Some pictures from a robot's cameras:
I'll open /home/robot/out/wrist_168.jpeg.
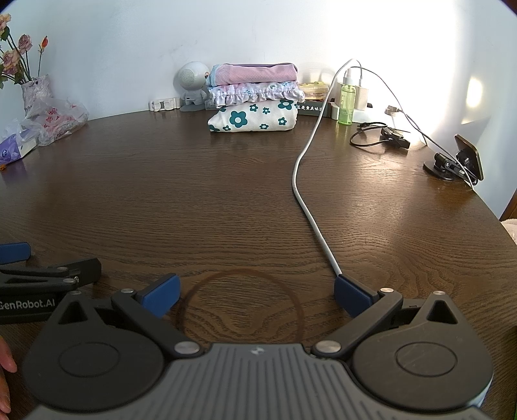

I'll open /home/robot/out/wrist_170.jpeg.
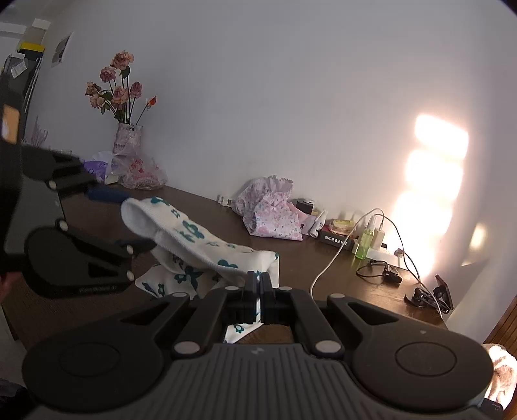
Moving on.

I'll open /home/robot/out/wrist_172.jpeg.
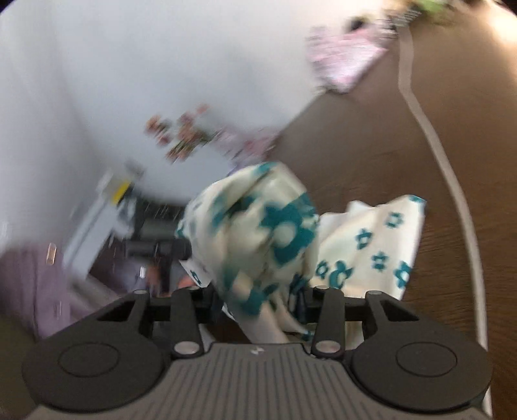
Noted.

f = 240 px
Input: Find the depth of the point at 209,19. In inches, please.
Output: 25.1 in
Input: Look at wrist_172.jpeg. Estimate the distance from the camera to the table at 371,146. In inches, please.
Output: 9.8 in
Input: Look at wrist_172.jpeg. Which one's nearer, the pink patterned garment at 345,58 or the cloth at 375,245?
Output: the cloth
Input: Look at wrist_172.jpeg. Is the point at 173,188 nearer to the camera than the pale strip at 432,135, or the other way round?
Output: the pale strip at 432,135
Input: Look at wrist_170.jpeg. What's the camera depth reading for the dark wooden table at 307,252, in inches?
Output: 23.7 in
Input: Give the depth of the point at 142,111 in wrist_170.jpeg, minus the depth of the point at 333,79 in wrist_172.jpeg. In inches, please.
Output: 18.9 in
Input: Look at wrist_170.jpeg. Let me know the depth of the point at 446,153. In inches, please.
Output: 24.0 in
